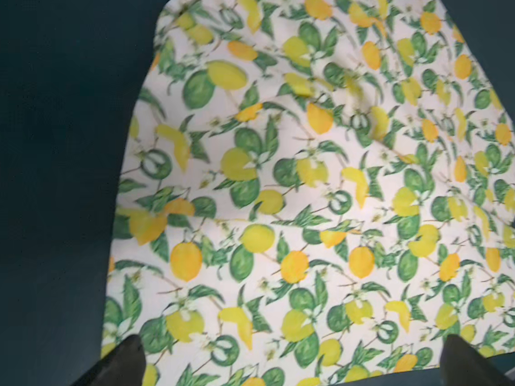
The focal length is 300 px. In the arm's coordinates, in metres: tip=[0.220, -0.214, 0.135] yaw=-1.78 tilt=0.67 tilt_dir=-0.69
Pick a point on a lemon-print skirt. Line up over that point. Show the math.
Lemon-print skirt: pixel (333, 169)
Where the gripper would land: (224, 285)
Gap right in the picture ≈ 0.077 m
Gap up in the picture ≈ 0.078 m
Picture right, in the arm's axes = (cos(yaw), sin(yaw)) = (cos(-1.78), sin(-1.78)) = (-0.208, -0.978)
Picture up, in the arm's axes = (-sin(yaw), cos(yaw)) = (0.978, -0.208)
Move = gap right × picture right + gap up × picture up = 0.077 × (-0.208, -0.978) + 0.078 × (0.978, -0.208) = (0.060, -0.092) m
Goal = tip + move = (0.220, -0.214) + (0.060, -0.092) = (0.280, -0.306) m
Distance to move = √(0.060² + (-0.092)²) = 0.110 m
Lined up before the move (within 0.02 m)? 0.110 ≥ 0.02, so no
